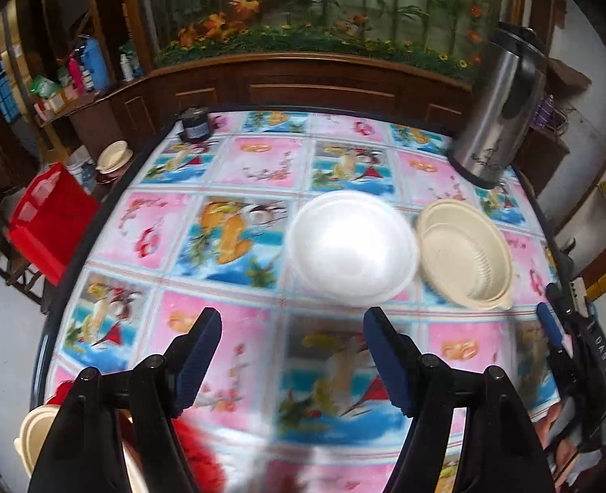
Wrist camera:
**Is the gap between the camera and the glossy patterned tablecloth at column 240, row 166 smaller than 56 cm? Write 1 for yes and 0 for no.**
1

**Find a smooth white plate and give the pixel.**
column 353, row 247

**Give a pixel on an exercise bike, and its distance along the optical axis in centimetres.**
not in frame

**the depth at the spot at pixel column 413, row 212? Give it in centimetres. Number only.**
31.9

